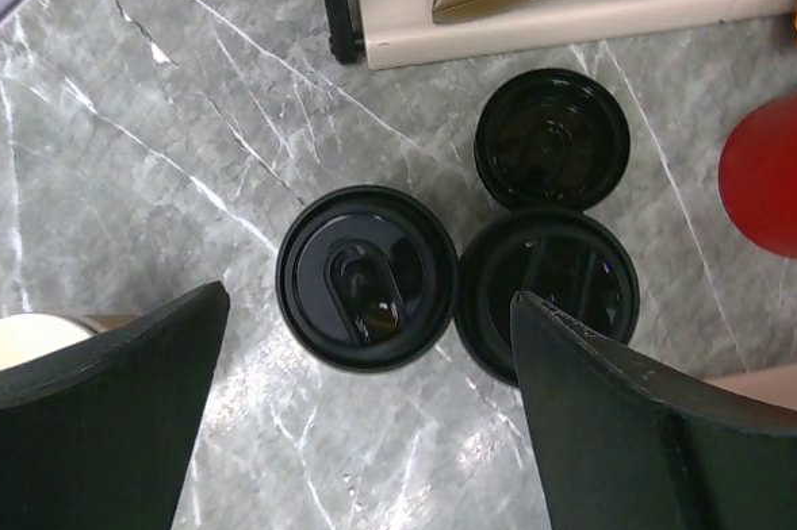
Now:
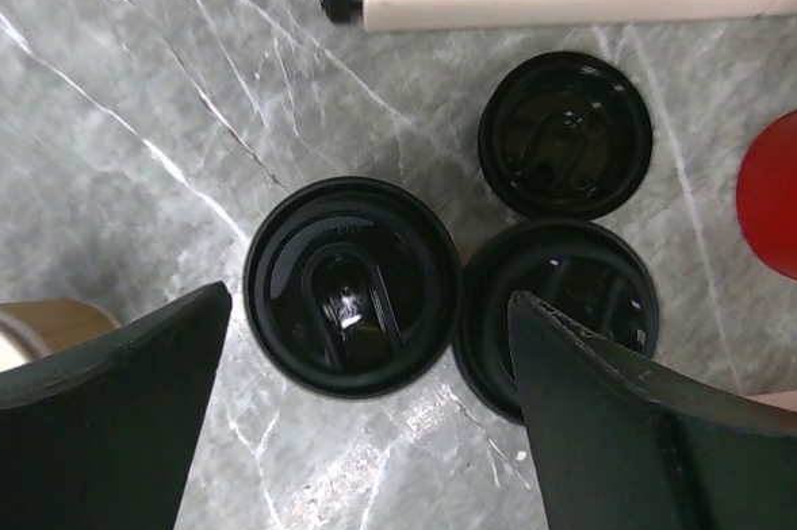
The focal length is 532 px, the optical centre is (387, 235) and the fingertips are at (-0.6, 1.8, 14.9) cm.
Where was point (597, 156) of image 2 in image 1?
[582, 157]
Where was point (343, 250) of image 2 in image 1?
[353, 245]
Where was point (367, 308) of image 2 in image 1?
[377, 292]
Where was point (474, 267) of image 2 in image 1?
[469, 254]
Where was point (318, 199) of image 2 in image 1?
[331, 207]
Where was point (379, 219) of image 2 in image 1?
[383, 218]
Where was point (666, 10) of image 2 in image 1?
[634, 25]
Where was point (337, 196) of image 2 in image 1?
[347, 203]
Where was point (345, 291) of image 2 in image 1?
[358, 279]
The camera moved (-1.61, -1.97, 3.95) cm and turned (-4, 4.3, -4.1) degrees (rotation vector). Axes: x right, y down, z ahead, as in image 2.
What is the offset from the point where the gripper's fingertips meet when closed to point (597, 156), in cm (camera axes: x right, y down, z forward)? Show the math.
Match in image 1: (582, 157)
Lens distortion: small
Without the rotation = (582, 157) rotated by (4, -4.3, 4.1) degrees = (546, 134)
Disparity in x = 546 − 597 = -51 px
Pixels from centre = 546 − 387 = 159 px
Depth = (focal length × move right − pixels from centre × move ahead) / disparity = (532 × (-1.61) − 159 × 3.95) / (-51) = (-856.52 − 628.05) / (-51) = -1484.57 / (-51) = 29.1 cm
Right of the camera = (x − centre x) × depth / focal length = (597 − 387) × 29.1 / 532 = 11.5 cm
Down from the camera = (y − centre y) × depth / focal length = (156 − 235) × 29.1 / 532 = -4.3 cm
From the fingertips = (right, down, depth) − fingertips = (11.5, -4.3, 29.1) − (-0.6, 1.8, 14.9) = (12.1, -6.1, 14.2) cm
Between the fingers? no
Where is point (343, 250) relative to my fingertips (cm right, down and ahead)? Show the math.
Match in image 1: (353, 245)
Lens distortion: small
Without the rotation = (353, 245) rotated by (4, -4.3, 4.1) degrees = (313, 204)
Disparity in y = 204 − 250 = -46 px
Pixels from centre = 204 − 235 = -31 px
Depth = (focal length × move down − pixels from centre × move ahead) / disparity = (532 × (-1.97) − (-31) × 3.95) / (-46) = (-1048.04 − (-122.45)) / (-46) = -925.59 / (-46) = 20.1 cm
Right of the camera = (x − centre x) × depth / focal length = (343 − 387) × 20.1 / 532 = -1.7 cm
Down from the camera = (y − centre y) × depth / focal length = (250 − 235) × 20.1 / 532 = 0.6 cm
From the fingertips = (right, down, depth) − fingertips = (-1.7, 0.6, 20.1) − (-0.6, 1.8, 14.9) = (-1.1, -1.2, 5.2) cm
Between the fingers? no
